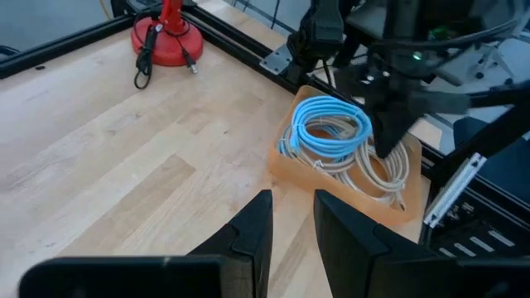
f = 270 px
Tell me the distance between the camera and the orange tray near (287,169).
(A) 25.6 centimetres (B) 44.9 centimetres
B
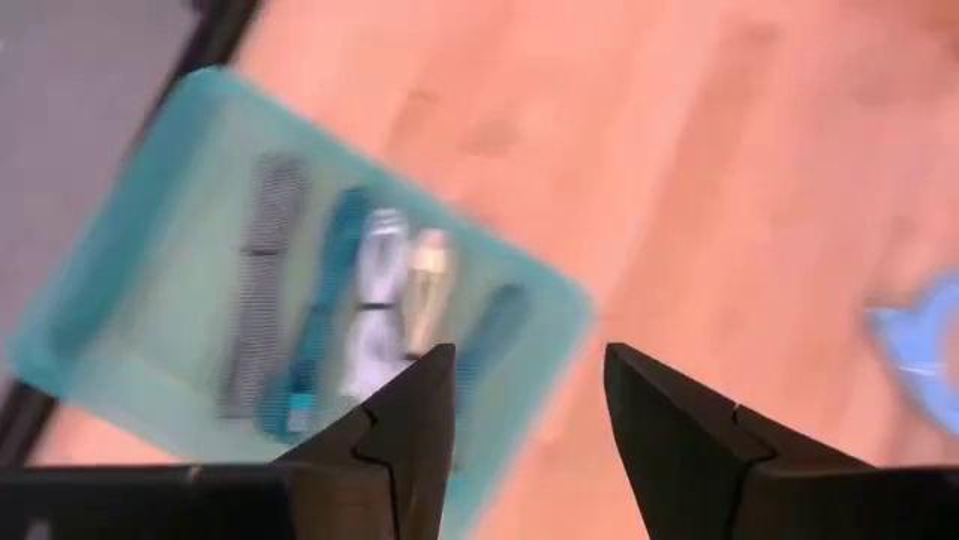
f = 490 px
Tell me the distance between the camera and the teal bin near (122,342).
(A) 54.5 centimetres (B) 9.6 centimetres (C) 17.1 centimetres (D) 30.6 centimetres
D
